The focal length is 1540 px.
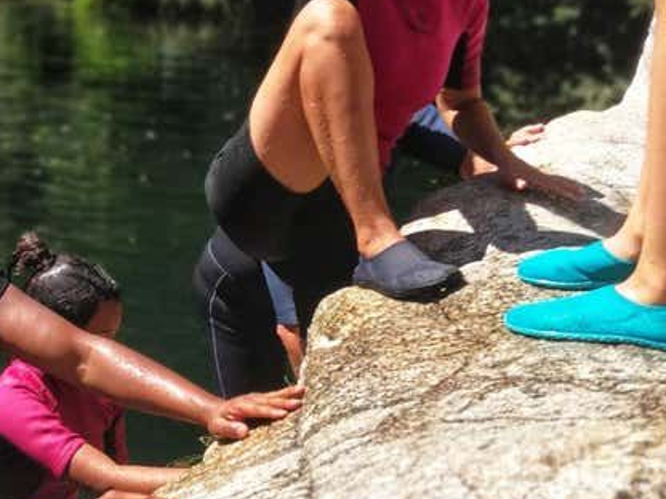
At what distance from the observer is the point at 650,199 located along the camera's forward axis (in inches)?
141

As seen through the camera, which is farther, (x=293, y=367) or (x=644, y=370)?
(x=293, y=367)

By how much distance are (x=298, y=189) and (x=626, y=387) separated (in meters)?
1.39

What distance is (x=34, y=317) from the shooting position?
4.54 m

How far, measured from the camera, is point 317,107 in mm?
4114

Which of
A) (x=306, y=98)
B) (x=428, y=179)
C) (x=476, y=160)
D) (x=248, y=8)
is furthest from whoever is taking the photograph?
(x=248, y=8)

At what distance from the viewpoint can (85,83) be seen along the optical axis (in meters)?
21.0

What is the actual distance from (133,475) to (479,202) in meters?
1.46

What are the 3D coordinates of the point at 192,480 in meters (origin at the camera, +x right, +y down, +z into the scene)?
(-0.35, 0.58, 3.84)

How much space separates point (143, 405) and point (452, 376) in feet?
3.66

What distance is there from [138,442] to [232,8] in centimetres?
2137

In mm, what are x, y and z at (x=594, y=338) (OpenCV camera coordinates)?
(608, 206, 3633)

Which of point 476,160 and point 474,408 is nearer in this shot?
point 474,408

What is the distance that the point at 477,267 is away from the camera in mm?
4420

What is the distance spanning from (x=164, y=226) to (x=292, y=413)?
30.7 feet

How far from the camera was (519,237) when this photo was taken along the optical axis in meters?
4.67

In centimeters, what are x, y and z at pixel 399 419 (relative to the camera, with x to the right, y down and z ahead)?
(15, 38, 348)

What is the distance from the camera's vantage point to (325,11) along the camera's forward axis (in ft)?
13.2

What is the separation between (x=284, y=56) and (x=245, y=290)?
111 cm

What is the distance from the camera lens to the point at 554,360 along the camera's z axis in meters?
3.60

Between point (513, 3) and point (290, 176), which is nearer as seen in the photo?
point (290, 176)

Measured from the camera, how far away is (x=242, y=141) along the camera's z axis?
4468mm

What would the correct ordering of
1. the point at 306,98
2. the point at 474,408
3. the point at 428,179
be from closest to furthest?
the point at 474,408, the point at 306,98, the point at 428,179
